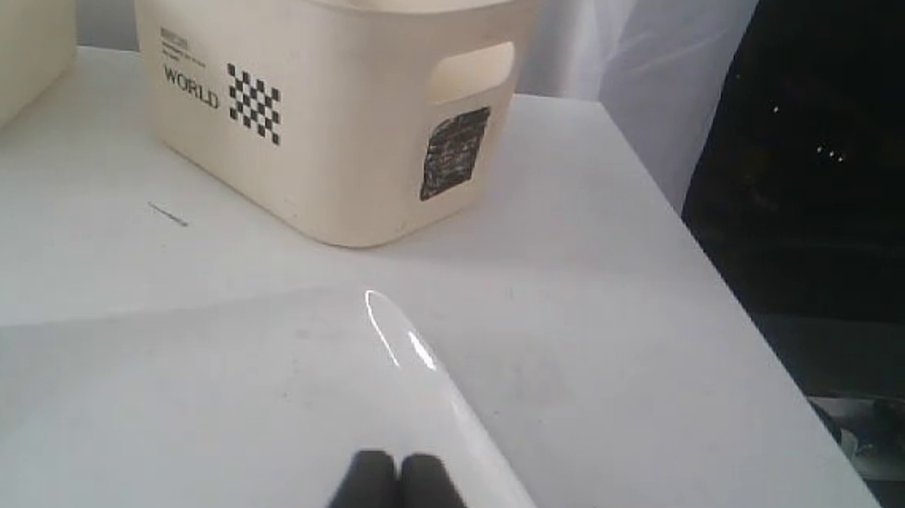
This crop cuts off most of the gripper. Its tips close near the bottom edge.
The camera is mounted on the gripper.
Which way is the large white plate located at 130,472 from the gripper, left or right?

left

Approach-axis distance from fingertips to the large white plate located at 130,472, please. (Unit: inches)

6.8

